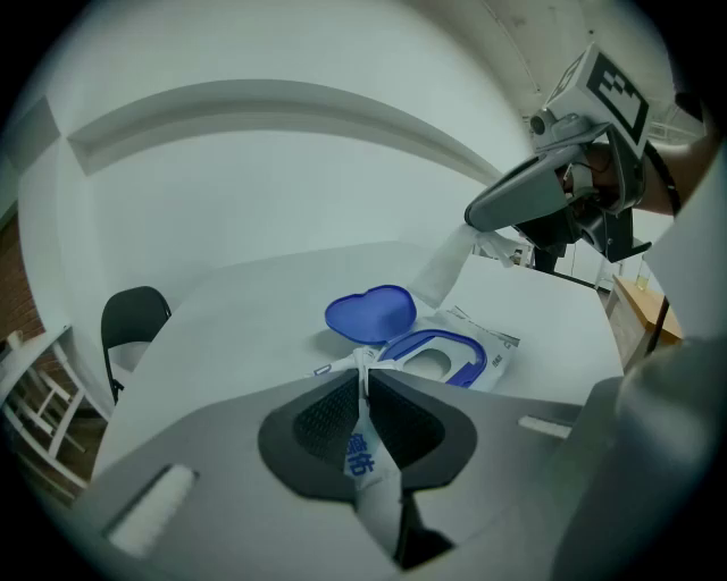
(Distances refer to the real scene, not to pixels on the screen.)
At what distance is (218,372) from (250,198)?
0.681 metres

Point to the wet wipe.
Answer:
[445,264]

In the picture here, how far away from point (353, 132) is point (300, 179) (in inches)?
14.90

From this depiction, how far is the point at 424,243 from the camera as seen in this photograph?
117.3 cm

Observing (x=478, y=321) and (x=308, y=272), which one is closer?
(x=478, y=321)

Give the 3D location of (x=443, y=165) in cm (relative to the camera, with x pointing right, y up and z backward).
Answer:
(59.7, 90.5, -104.6)

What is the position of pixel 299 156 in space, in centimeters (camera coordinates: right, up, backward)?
(-27.3, 55.9, -60.2)

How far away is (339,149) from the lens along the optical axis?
0.675 meters

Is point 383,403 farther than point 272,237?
No

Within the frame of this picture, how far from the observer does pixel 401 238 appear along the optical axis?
104.8 cm

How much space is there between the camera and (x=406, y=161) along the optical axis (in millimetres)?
880

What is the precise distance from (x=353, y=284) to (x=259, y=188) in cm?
58.9

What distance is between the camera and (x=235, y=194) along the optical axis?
52.8cm

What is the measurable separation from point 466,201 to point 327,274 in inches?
60.78

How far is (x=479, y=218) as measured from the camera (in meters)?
0.114

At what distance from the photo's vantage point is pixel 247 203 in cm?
56.4

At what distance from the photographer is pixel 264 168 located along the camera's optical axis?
21.67 inches

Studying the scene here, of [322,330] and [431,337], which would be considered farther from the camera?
[322,330]

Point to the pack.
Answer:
(500, 348)
